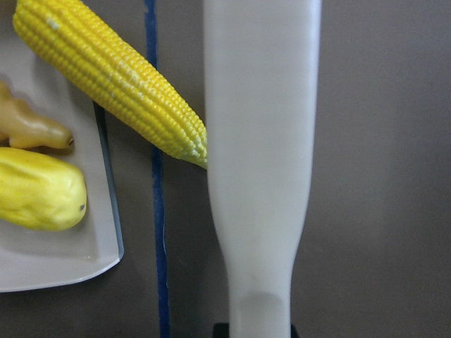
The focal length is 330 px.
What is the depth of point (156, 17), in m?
0.269
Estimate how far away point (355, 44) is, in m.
0.267
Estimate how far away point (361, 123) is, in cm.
27.6
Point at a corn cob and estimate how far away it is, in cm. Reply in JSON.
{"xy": [61, 29], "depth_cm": 21.2}
